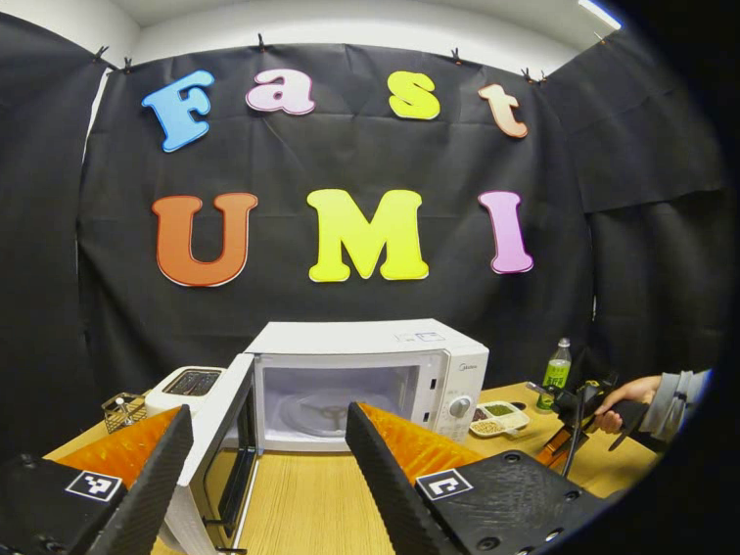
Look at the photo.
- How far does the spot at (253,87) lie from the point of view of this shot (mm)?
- 775 mm.
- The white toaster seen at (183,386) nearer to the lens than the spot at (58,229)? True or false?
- True.
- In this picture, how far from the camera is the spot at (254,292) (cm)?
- 77.0 cm.
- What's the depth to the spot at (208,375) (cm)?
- 49.0 cm.
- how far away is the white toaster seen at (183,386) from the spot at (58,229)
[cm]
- 64.5 cm.
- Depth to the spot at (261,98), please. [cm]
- 78.5 cm.
